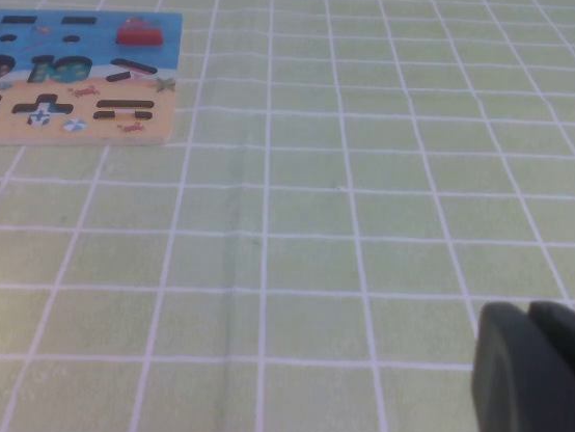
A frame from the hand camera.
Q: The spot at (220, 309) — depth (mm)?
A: I'd estimate 293mm.
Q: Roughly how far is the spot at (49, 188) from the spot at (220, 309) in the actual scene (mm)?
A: Somewhere around 139mm.
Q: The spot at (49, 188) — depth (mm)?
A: Looks like 361mm.
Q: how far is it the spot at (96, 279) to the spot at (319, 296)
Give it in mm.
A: ~109mm
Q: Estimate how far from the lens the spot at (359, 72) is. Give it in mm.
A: I'd estimate 474mm.
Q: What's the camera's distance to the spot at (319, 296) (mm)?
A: It's about 301mm away.
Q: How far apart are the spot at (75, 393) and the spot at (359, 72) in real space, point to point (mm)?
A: roughly 315mm
